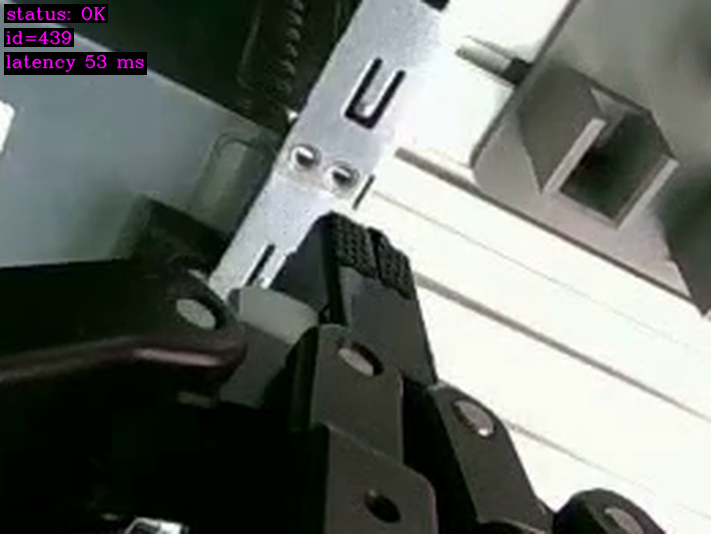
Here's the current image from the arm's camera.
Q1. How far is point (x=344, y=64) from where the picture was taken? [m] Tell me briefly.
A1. About 0.175 m from the camera.

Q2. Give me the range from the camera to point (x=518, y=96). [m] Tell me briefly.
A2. It's roughly 0.357 m from the lens.

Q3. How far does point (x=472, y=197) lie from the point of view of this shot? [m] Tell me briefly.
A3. Roughly 0.379 m.

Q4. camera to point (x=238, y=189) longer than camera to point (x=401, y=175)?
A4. no

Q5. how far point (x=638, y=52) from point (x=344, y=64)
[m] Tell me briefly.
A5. Roughly 0.199 m.

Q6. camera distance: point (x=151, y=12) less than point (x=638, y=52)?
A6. yes

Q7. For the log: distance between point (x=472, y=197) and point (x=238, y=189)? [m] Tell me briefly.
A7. That's roughly 0.189 m.

